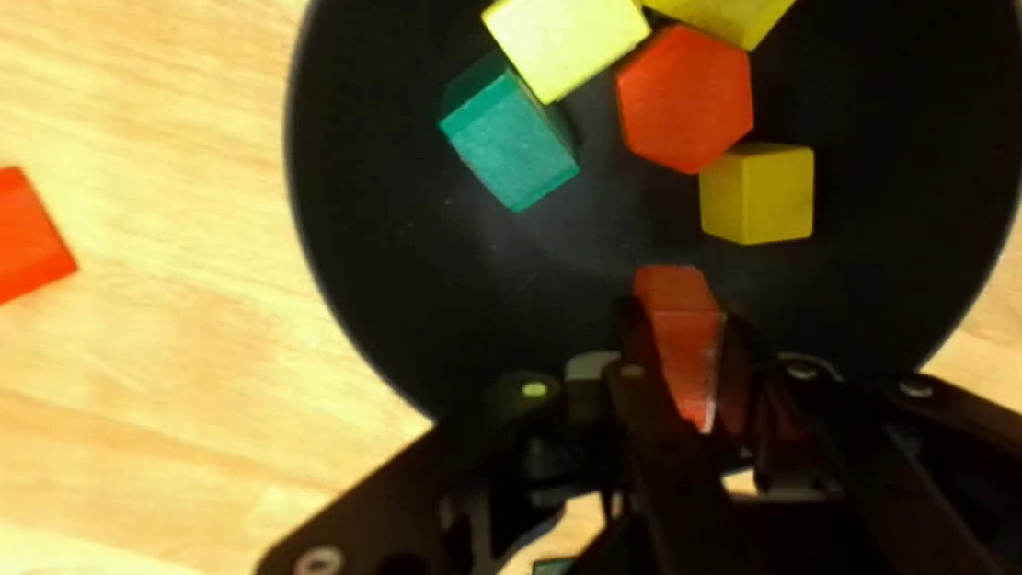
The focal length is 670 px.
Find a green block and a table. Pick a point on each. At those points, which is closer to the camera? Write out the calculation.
Green block: at (511, 142), depth ≈ 18.0 cm
Table: at (167, 249), depth ≈ 24.0 cm
Depths: 18.0 < 24.0
Answer: green block
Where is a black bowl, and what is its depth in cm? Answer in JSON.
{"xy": [369, 258], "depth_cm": 18.6}
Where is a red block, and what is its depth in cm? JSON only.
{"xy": [681, 299], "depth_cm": 16.2}
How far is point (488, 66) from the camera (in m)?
0.188
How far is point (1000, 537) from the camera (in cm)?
10.6
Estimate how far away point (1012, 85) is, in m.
0.142
